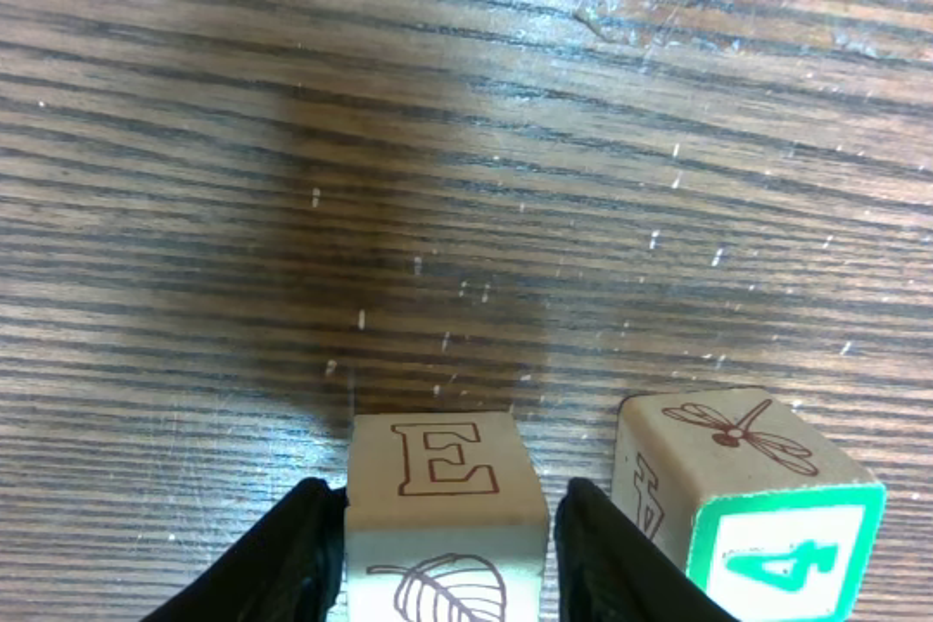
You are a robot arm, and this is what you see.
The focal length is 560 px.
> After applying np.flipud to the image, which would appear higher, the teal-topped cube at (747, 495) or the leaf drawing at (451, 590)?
The leaf drawing.
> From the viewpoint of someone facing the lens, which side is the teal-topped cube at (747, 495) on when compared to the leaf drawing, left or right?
Left.
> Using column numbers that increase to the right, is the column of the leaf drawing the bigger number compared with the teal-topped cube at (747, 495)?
No.
